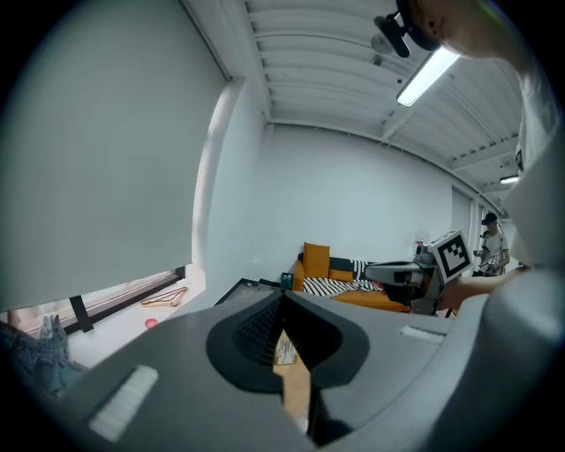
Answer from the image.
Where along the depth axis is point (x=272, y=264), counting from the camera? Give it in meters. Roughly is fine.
About 2.06 meters from the camera.
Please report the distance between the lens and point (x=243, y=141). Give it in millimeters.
1351 millimeters from the camera.
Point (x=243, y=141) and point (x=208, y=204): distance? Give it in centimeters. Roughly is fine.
My estimate is 87 centimeters.
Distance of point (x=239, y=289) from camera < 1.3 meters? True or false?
false
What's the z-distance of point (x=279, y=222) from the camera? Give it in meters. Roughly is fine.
It's 2.03 meters away.
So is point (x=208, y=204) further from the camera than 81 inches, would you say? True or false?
false
